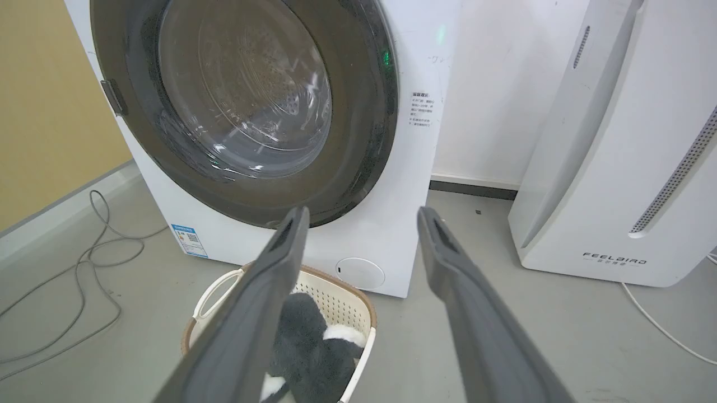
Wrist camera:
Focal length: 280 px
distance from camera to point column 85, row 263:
76.8 cm
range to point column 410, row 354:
57.0 cm
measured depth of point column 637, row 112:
44.4 cm
